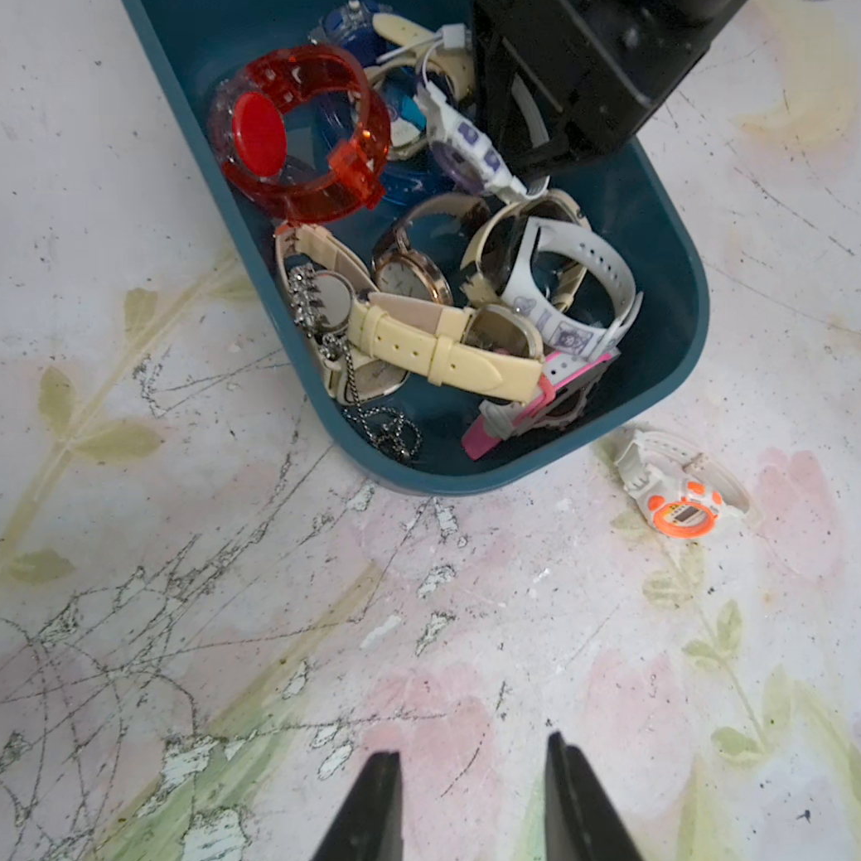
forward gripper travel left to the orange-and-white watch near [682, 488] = 15 centimeters
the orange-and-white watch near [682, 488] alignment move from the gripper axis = Right 9 centimeters; down 3 centimeters
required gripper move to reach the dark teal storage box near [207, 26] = Left 11 centimeters; up 14 centimeters; forward 23 centimeters
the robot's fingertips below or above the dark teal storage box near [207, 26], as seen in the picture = Below
